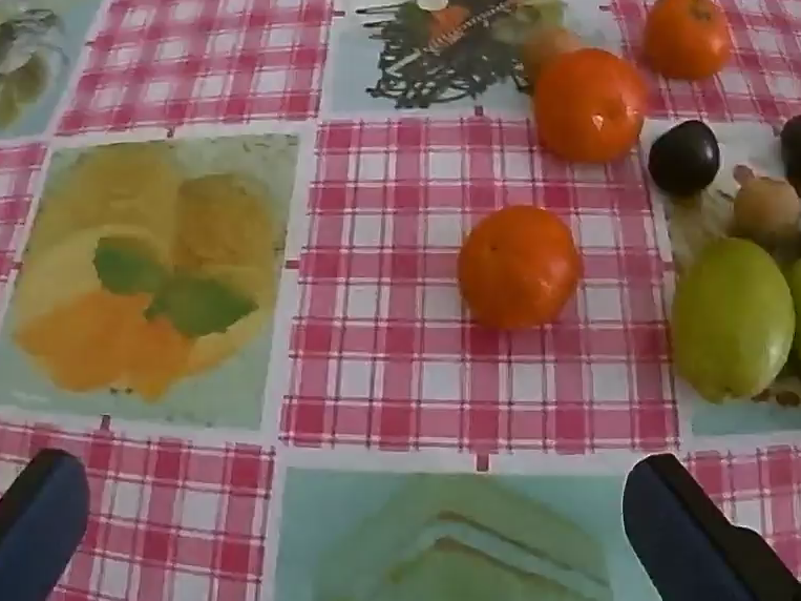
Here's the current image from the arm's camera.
Set the gripper width for the orange at (517, 267): how wide is it?
I'd put it at 36 mm.

Estimate depth: the orange at (517, 267).
175 mm, roughly.

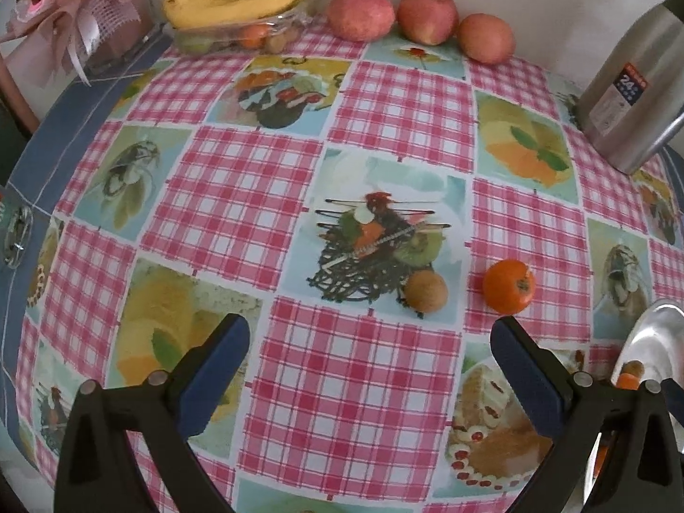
Set the gripper width for the small matte brown round fruit at (427, 293): how wide is it?
I'd put it at 26 mm.

Estimate depth: the small matte brown round fruit at (427, 293).
164 mm, roughly.

